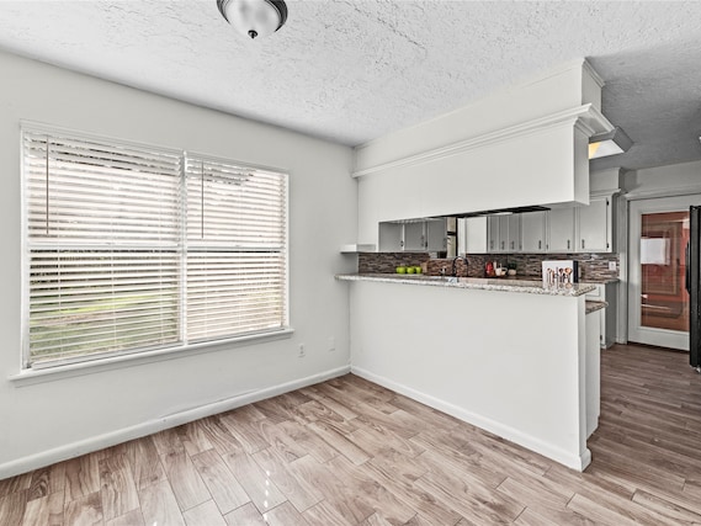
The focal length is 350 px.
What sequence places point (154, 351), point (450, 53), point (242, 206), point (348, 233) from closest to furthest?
point (450, 53) → point (154, 351) → point (242, 206) → point (348, 233)

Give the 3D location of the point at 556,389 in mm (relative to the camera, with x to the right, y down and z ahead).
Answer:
(1364, 846, 2423)

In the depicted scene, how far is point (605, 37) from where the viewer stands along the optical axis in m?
2.03

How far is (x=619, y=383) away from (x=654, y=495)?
2081 millimetres

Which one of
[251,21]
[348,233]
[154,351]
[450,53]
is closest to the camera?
[251,21]

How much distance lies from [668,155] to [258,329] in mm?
5383

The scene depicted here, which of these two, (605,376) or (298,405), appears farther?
(605,376)

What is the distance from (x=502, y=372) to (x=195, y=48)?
3005mm

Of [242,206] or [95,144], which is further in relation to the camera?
[242,206]

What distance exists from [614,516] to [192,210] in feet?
10.8

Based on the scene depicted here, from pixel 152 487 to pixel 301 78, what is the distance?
2.75 metres

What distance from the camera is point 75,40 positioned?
194cm

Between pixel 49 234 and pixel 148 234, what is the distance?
58 centimetres

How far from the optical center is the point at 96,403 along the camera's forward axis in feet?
7.78

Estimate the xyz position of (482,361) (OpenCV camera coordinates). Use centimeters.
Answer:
(103, 78, 285)

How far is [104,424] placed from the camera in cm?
240

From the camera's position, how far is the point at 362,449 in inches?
97.4

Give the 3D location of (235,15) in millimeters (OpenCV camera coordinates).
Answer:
(-547, -1174, 1654)

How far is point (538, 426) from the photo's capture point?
249 centimetres

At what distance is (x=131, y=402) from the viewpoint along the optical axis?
2518 millimetres

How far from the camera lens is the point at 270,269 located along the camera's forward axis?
131 inches

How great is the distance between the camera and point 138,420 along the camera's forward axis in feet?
8.37

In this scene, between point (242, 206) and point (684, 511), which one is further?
point (242, 206)
